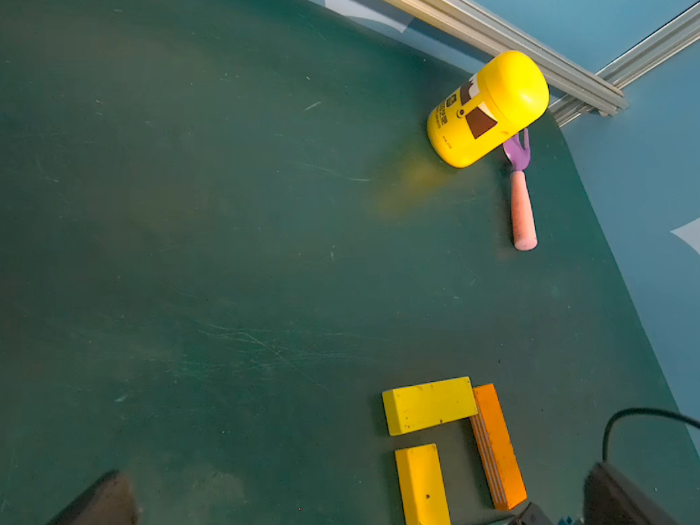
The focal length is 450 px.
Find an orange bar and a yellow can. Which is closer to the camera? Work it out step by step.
Orange bar: at (503, 473), depth ≈ 35.3 cm
Yellow can: at (498, 103), depth ≈ 42.6 cm
Depths: 35.3 < 42.6
Closer: orange bar
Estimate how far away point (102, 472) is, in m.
0.211
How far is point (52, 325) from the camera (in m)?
0.221
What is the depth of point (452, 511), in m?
0.326
